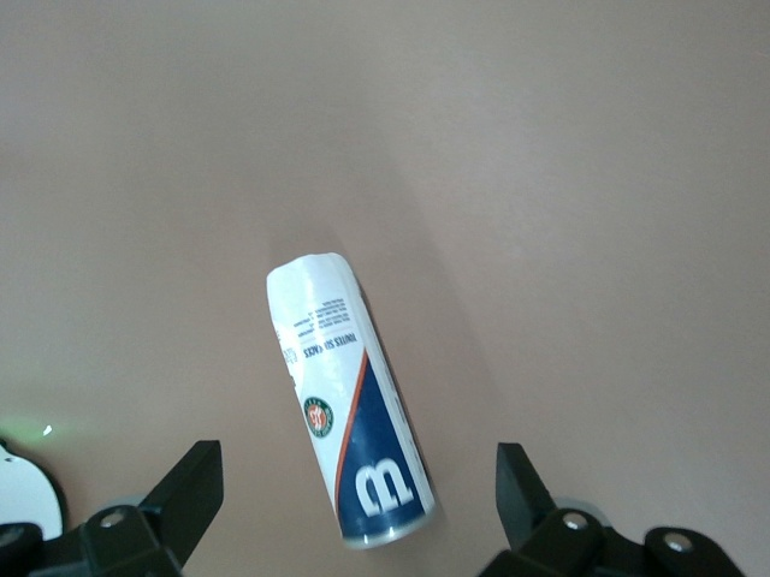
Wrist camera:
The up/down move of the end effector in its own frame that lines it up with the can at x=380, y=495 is 9.3 centimeters down.
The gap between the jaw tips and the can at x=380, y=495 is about 17.9 centimeters.
